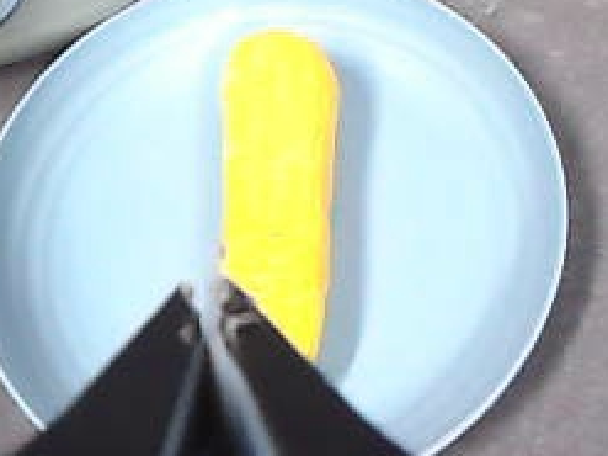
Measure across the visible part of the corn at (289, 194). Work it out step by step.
Physical span ≈ 3.6 cm
Edges: (222, 194), (331, 194)
Span in the image = 331 − 222 = 109 px
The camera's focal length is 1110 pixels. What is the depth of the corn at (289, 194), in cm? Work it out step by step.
Depth = focal length × physical span ÷ span in the image = 1110 × 3.6 ÷ 109 = 36.7 cm
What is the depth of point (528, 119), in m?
0.373
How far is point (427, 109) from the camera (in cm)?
39.6
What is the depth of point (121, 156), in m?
0.412
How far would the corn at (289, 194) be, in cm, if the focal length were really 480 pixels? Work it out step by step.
Depth = focal length × physical span ÷ span in the image = 480 × 3.6 ÷ 109 = 15.9 cm
